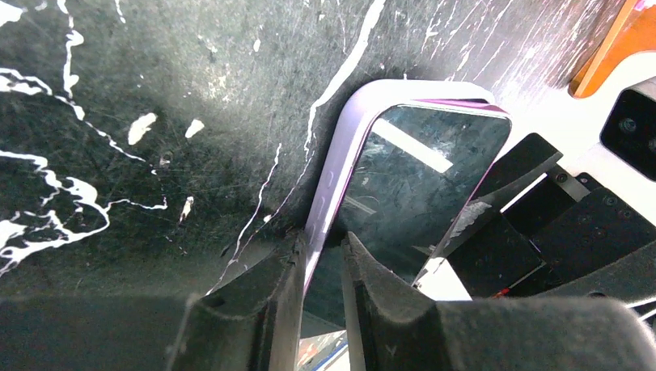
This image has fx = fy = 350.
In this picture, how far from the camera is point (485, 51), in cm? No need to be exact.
I'd estimate 18 cm.
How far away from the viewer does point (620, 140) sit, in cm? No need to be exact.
Close to 20 cm.
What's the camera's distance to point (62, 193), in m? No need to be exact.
Roughly 0.06 m.
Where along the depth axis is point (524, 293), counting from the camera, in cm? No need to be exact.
Close to 20 cm.
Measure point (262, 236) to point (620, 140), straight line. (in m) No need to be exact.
Estimated: 0.21 m.
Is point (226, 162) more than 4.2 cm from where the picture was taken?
Yes
